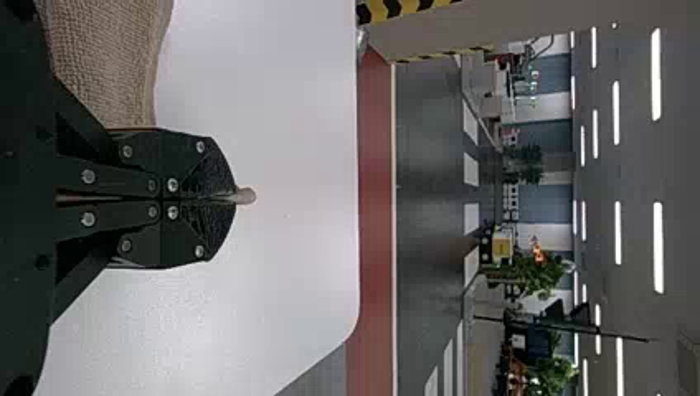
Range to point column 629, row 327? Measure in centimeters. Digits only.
631.5
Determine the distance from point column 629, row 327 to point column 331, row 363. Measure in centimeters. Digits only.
675.3
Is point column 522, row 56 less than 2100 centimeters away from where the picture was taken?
Yes
